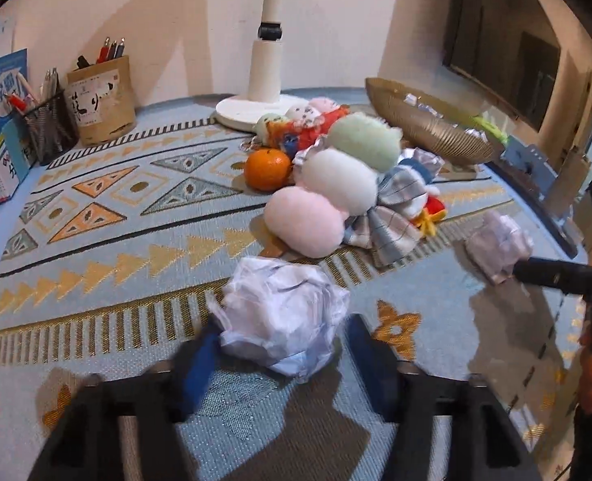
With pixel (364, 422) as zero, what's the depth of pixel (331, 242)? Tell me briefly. 2.5 inches farther.
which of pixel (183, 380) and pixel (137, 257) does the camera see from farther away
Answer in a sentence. That would be pixel (137, 257).
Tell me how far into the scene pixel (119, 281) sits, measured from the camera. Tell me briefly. 5.3 inches, roughly.
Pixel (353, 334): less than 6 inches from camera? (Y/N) Y.
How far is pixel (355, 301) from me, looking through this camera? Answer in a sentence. I'd say 6.0 inches.
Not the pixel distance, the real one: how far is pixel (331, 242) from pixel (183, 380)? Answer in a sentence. The distance is about 4.8 inches.
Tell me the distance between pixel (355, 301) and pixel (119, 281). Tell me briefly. Estimated: 6.2 inches.
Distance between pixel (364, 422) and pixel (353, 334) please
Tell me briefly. Around 2.0 inches.
